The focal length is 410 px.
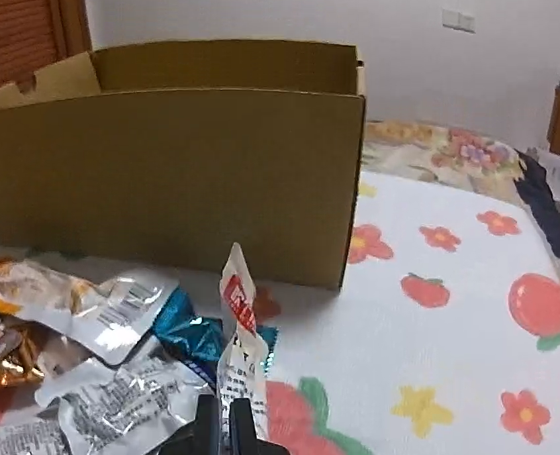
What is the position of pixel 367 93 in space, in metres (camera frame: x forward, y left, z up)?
(2.001, -0.461, 0.700)

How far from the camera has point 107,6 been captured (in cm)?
190.5

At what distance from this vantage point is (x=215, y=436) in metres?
0.092

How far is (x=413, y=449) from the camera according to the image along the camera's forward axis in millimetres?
161

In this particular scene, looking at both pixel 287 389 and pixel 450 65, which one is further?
pixel 450 65

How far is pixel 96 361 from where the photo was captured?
0.574ft

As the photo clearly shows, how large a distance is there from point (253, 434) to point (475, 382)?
0.502ft

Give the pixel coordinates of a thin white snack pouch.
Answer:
[241,326]

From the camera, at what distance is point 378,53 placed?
1877 mm

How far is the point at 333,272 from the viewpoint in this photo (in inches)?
9.64

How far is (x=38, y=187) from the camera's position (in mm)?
245

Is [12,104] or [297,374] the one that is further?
[12,104]

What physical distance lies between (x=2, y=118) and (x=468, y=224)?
0.367 meters

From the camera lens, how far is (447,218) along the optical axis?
0.336 meters

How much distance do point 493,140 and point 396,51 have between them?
83.4 centimetres

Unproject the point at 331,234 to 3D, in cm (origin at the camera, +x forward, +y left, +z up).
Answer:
(23.0, -2.9, -0.3)

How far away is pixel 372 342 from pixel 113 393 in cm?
13.9

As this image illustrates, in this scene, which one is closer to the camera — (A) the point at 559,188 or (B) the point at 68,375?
(B) the point at 68,375
